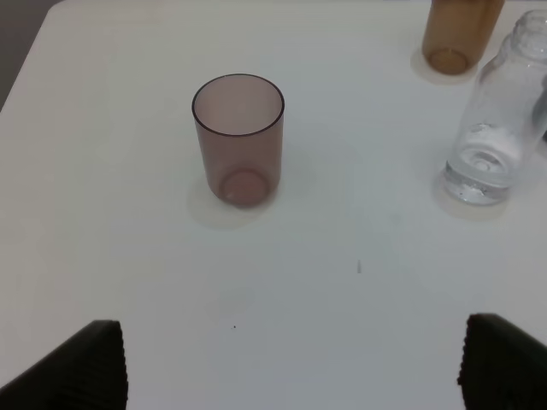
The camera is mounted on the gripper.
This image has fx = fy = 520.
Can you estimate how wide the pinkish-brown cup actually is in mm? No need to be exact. 67mm
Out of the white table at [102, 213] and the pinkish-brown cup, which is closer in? The pinkish-brown cup
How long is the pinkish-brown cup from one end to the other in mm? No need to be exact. 115mm
